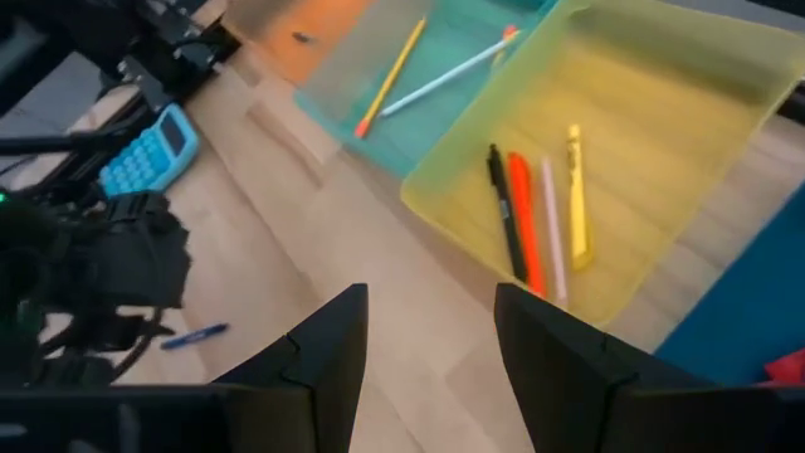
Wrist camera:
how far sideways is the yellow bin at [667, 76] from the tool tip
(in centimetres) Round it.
Laterally, the yellow bin at [667, 76] lies away from the gripper tips by 23 cm right.
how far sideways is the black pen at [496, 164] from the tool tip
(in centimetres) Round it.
Laterally, the black pen at [496, 164] lies away from the gripper tips by 8 cm right.
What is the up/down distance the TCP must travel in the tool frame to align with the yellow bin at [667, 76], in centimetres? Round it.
To bring the jaws onto the yellow bin at [667, 76] vertically in the wrist view, the gripper should travel 6 cm up.
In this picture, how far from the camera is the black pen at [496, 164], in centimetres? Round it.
Along the camera's viewing axis, the black pen at [496, 164] is 39 cm out.
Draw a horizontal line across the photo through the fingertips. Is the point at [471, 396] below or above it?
In the photo, the point at [471, 396] is below the fingertips.
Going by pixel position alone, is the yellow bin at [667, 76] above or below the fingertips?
In the picture, the yellow bin at [667, 76] is above the fingertips.
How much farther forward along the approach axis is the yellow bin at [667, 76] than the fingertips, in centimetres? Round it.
The forward distance from the fingertips along the tool axis to the yellow bin at [667, 76] is 30 cm.
